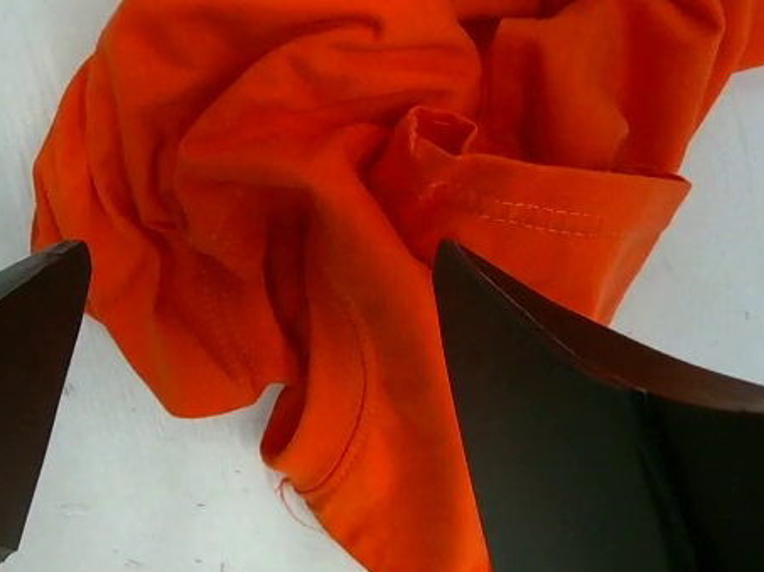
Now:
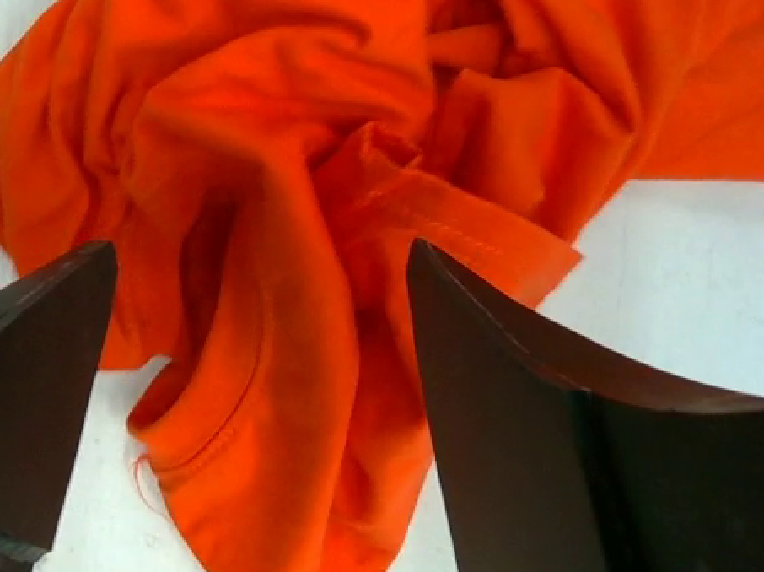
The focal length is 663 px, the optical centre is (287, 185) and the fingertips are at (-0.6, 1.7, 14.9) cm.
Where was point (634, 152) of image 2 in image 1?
[727, 47]
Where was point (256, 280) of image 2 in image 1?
[340, 296]
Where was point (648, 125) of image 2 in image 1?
[736, 13]
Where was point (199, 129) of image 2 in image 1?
[237, 167]
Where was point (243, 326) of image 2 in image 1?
[341, 342]
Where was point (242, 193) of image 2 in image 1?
[303, 212]
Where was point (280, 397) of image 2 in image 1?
[397, 404]
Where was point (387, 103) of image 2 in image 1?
[426, 82]
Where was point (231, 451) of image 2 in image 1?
[365, 462]
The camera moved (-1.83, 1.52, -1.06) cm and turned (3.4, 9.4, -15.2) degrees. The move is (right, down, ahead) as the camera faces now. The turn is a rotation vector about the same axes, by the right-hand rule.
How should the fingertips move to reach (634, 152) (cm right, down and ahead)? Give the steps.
Same point in image 1: (727, 47)
Lens distortion: small
Without the rotation = (727, 47) rotated by (-3.4, -9.4, 15.2) degrees = (597, 193)
Disparity in y = 193 - 152 = 41 px
Pixels from centre = 193 - 185 = 8 px
Depth = (focal length * move down - pixels from centre * move ahead) / disparity = (663 * 1.52 - 8 * (-1.06)) / 41 = (1007.76 - (-8.48)) / 41 = 1016.24 / 41 = 24.8 cm
Right of the camera ≈ 13.1 cm
Down from the camera ≈ -1.2 cm
Offset = (right, down, depth) - fingertips = (13.1, -1.2, 24.8) - (-0.6, 1.7, 14.9) = (13.7, -2.9, 9.9) cm
If I closed now, would that point be between the fingertips? no
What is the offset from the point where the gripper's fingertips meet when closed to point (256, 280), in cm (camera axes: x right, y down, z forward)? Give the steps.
Same point in image 1: (340, 296)
Lens distortion: small
Without the rotation = (340, 296) rotated by (-3.4, -9.4, 15.2) degrees = (195, 333)
Disparity in x = 195 - 256 = -61 px
Pixels from centre = 195 - 287 = -92 px
Depth = (focal length * move right - pixels from centre * move ahead) / disparity = (663 * (-1.83) - (-92) * (-1.06)) / (-61) = (-1213.29 - 97.52) / (-61) = -1310.81 / (-61) = 21.5 cm
Right of the camera = (x - centre x) * depth / focal length = (256 - 287) * 21.5 / 663 = -1.0 cm
Down from the camera = (y - centre y) * depth / focal length = (280 - 185) * 21.5 / 663 = 3.1 cm
Offset = (right, down, depth) - fingertips = (-1.0, 3.1, 21.5) - (-0.6, 1.7, 14.9) = (-0.4, 1.4, 6.6) cm
If I closed now, would that point be between the fingertips? no
